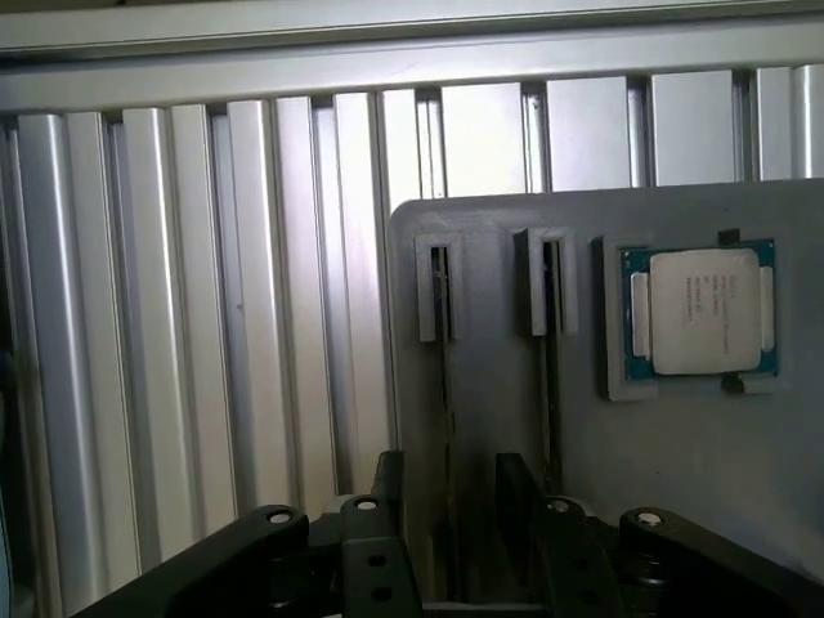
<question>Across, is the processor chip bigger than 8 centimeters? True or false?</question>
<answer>false</answer>
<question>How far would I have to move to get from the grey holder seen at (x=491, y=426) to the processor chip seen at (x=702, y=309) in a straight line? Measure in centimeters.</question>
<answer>roughly 8.3 centimeters</answer>
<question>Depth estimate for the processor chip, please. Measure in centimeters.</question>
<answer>roughly 17.1 centimeters</answer>
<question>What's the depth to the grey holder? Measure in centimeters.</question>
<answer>roughly 18.6 centimeters</answer>
